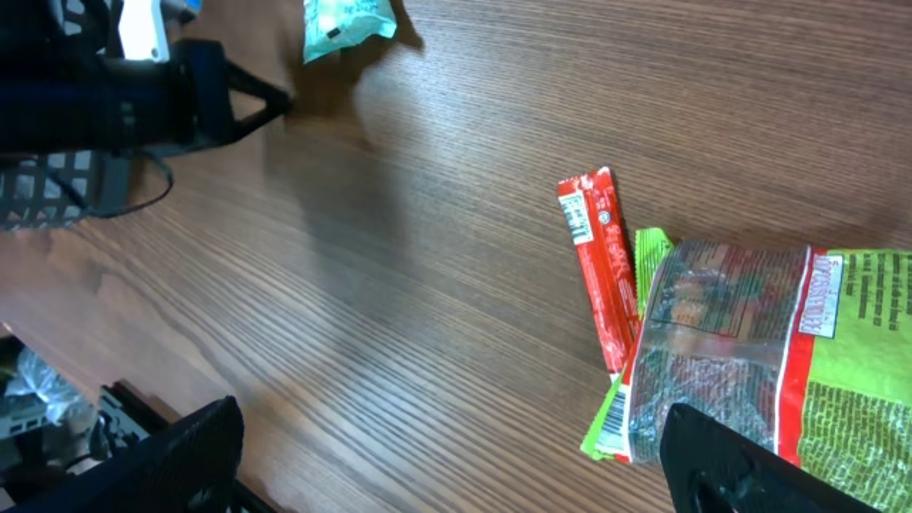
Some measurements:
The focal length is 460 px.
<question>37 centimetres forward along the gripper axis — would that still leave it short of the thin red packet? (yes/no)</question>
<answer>no</answer>
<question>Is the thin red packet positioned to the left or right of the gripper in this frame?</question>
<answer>right</answer>
